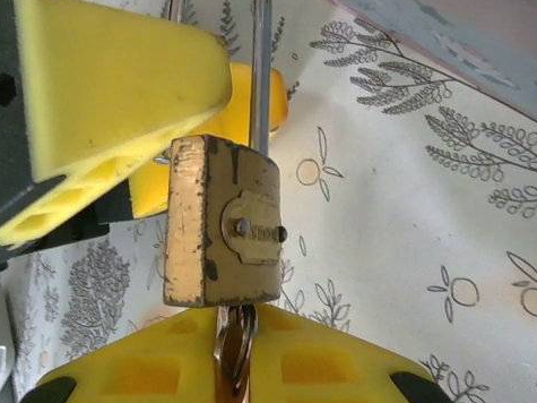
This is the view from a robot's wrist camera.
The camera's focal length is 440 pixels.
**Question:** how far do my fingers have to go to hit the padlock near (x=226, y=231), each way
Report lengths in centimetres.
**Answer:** left by 0.1 cm, up by 3.1 cm, back by 1.1 cm

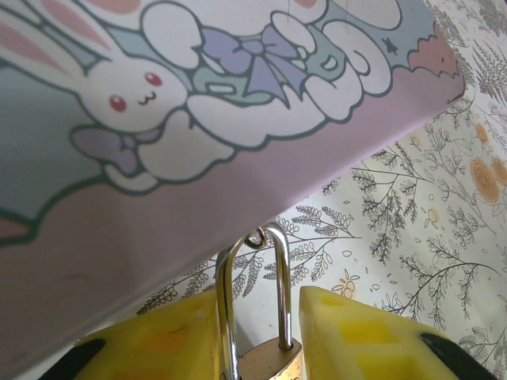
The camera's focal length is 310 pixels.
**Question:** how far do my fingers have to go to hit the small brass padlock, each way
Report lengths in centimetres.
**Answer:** right by 0.4 cm, down by 1.8 cm, back by 0.6 cm

